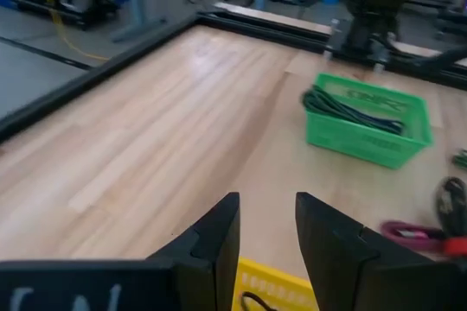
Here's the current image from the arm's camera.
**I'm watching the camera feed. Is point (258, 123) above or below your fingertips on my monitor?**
Above.

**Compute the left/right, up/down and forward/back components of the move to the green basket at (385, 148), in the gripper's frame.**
16.0 centimeters to the right; 4.9 centimeters down; 22.7 centimeters forward.

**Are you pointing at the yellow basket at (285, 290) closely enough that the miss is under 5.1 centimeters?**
No.

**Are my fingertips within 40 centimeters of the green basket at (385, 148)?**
Yes.

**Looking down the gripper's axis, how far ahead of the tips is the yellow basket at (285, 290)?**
Around 5.5 centimeters.

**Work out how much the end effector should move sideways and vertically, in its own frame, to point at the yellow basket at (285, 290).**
1.8 centimeters to the right; 9.8 centimeters down.

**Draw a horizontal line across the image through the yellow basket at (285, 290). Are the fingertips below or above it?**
Above.

